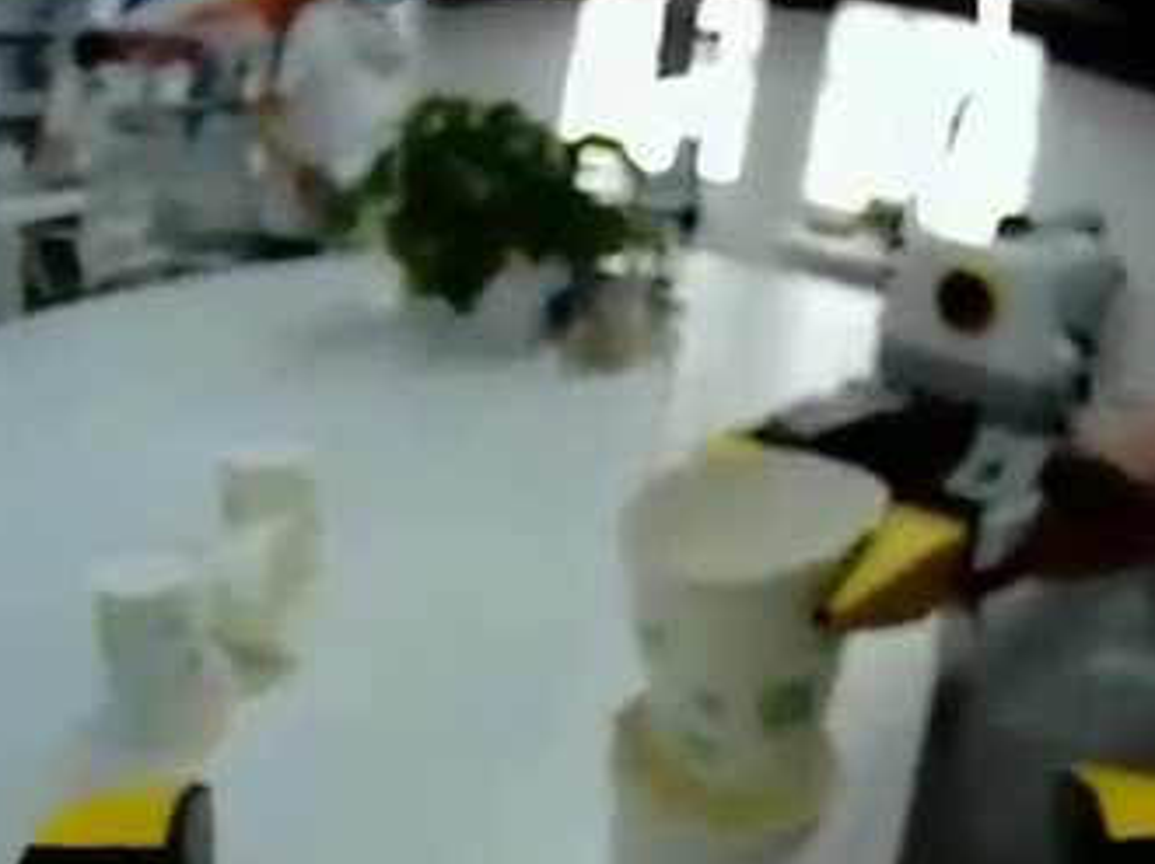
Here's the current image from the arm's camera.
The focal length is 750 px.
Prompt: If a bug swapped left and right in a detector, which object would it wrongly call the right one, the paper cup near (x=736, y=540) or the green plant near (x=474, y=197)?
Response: the green plant

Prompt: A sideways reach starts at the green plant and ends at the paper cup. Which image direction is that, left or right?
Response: right

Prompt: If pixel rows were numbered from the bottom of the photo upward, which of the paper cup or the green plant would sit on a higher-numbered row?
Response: the green plant

